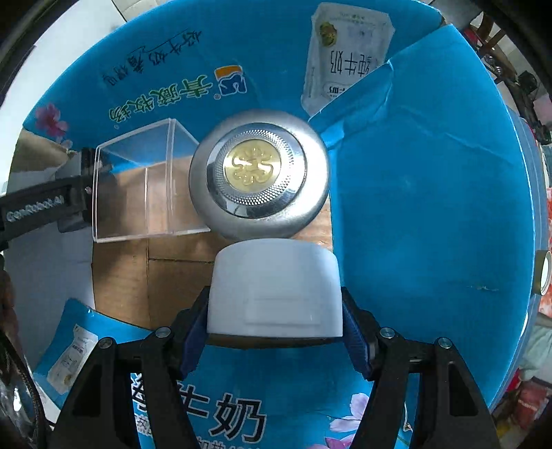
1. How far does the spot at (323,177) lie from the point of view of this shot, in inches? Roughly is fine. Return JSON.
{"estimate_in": 3}
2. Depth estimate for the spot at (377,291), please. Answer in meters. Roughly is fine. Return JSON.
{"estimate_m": 0.10}
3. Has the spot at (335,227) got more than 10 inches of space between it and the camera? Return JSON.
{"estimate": false}
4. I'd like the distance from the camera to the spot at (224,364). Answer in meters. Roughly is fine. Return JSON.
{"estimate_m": 0.13}
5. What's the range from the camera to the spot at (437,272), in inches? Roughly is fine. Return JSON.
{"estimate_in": 3}
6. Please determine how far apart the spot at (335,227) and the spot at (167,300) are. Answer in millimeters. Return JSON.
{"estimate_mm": 136}
